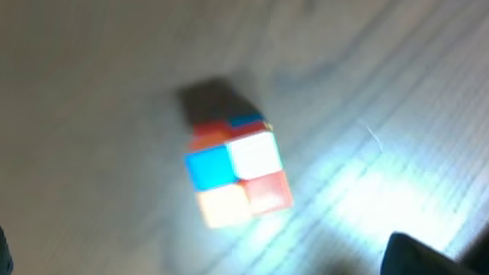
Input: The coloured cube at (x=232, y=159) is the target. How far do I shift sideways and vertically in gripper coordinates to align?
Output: Right: 2.4 centimeters, down: 4.5 centimeters.
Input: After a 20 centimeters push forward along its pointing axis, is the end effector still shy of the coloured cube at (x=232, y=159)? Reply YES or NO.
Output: NO.
